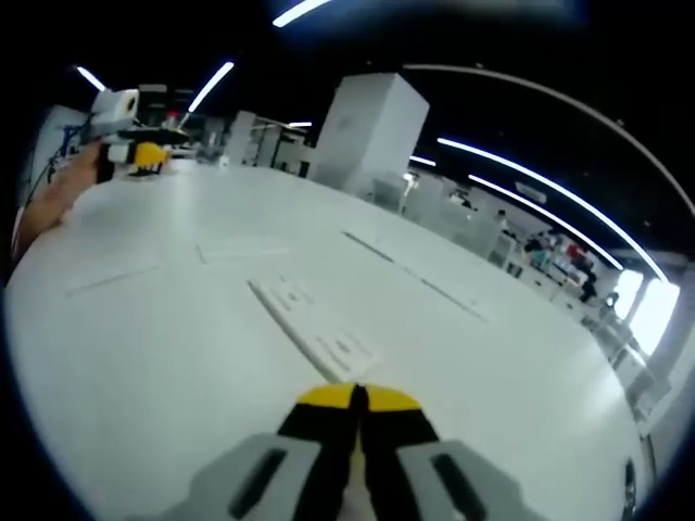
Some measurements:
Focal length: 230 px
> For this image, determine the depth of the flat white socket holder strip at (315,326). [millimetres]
159mm.
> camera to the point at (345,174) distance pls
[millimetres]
2527mm.
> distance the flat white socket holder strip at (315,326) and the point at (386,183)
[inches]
95.5in.
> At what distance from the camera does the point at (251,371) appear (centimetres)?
10.7cm.
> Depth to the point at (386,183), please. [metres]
2.330m.
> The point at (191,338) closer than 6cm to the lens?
No.
